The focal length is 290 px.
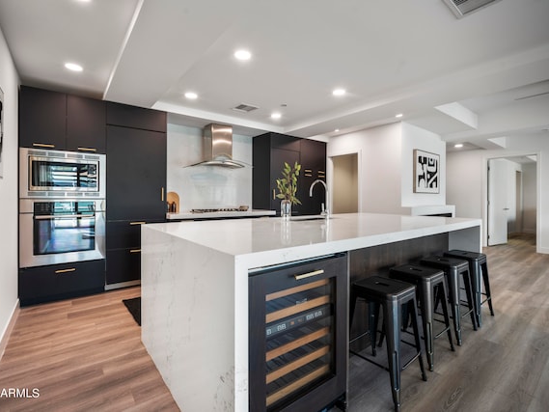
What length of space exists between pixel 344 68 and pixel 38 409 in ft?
11.9

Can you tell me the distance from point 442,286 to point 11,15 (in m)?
3.82

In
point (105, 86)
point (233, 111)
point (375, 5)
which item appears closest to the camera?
point (375, 5)

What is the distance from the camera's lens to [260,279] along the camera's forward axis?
1121 millimetres

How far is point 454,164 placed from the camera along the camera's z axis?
7.50 metres

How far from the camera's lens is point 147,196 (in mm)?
3907

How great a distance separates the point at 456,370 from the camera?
1906mm

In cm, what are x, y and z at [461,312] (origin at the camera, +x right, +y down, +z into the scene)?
(184, 104, 281)

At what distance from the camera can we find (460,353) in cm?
210

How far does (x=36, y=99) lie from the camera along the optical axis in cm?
320

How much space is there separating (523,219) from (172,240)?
12.0 metres

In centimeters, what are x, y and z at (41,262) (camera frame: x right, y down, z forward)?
(-255, 62, 320)

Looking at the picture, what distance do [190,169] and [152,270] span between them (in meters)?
3.25

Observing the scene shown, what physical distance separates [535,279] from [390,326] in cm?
392

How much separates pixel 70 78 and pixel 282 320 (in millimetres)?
3624

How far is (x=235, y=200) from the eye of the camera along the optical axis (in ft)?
18.1

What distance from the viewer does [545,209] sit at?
5865mm

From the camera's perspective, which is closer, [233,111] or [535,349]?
[535,349]

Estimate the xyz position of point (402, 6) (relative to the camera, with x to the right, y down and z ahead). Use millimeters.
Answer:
(936, -1457, 2097)

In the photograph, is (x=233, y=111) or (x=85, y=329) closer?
(x=85, y=329)

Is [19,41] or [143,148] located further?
[143,148]

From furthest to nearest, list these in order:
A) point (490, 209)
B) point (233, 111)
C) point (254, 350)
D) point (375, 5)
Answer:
point (490, 209) > point (233, 111) > point (375, 5) > point (254, 350)

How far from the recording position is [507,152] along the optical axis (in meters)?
6.49
